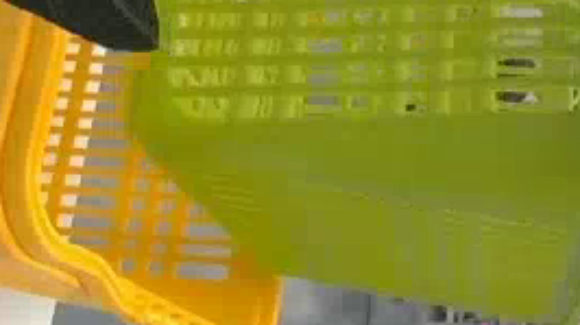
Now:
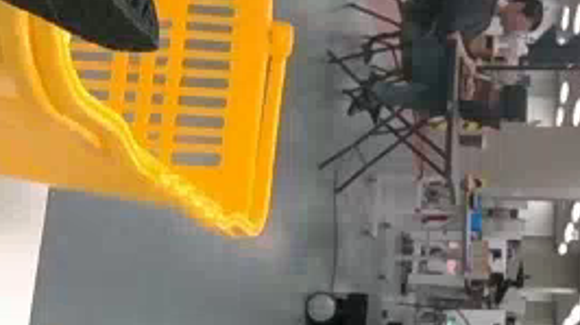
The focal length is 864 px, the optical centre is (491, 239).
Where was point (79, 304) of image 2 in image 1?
out of view
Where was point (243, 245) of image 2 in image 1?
hidden
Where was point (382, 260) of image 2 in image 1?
out of view
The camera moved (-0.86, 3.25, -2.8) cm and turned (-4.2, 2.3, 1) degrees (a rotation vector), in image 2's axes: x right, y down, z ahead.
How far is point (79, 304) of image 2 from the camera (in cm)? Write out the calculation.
Match in image 1: out of view, so can't triangulate
Estimated depth ≈ 211.2 cm
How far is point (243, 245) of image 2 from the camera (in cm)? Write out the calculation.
Match in image 1: hidden, so can't triangulate
Estimated depth ≈ 342.7 cm
